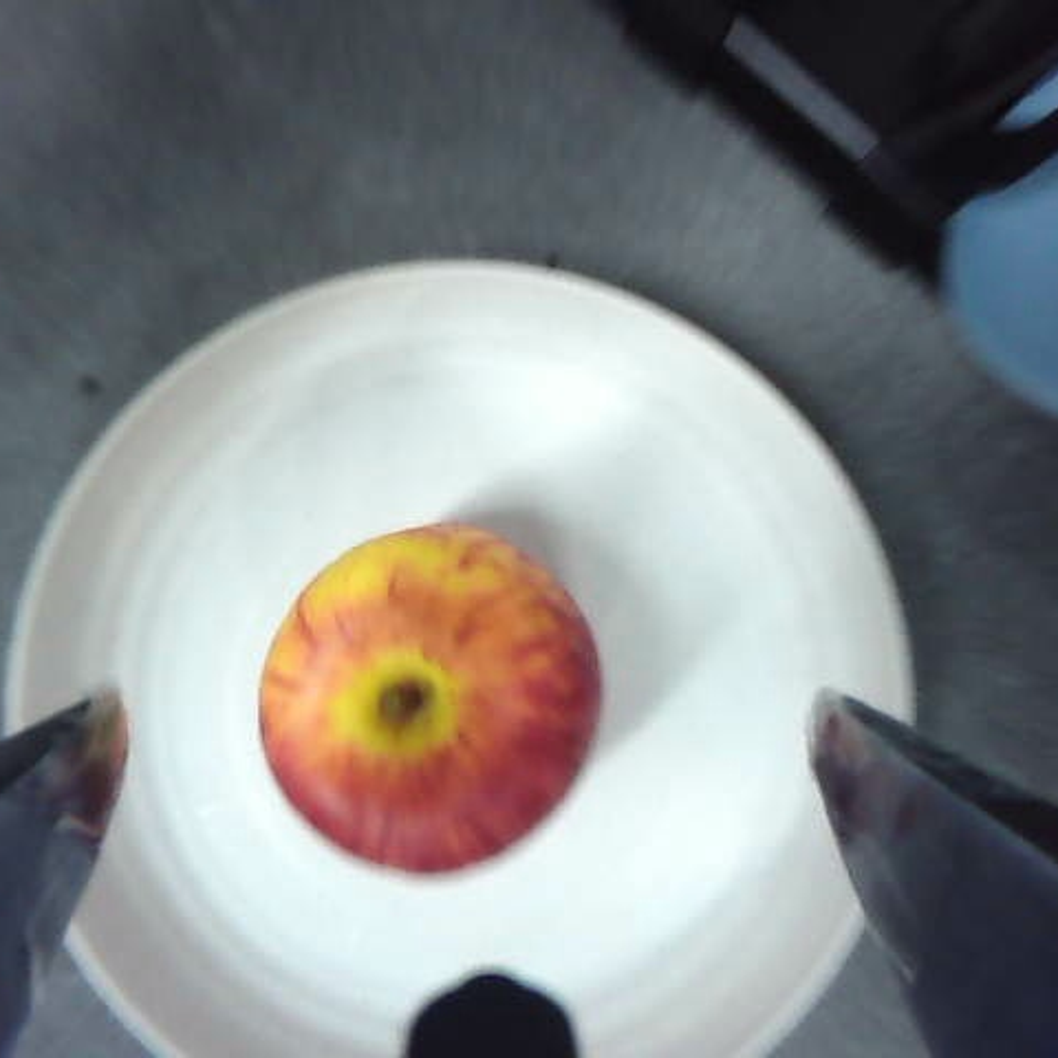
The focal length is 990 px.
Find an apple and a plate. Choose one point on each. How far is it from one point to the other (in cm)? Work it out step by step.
Apple: pixel (430, 693), depth ≈ 17.7 cm
Plate: pixel (525, 402), depth ≈ 24.2 cm
Offset in the image plane ≈ 6.3 cm
Depth offset = 24.2 - 17.7 = 6.5 cm
Distance = √(offset in the image plane² + depth offset²) = √(6.3² + 6.5²) = 9.1 cm
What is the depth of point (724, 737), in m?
0.24
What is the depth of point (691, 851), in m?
0.23
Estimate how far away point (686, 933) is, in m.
0.23
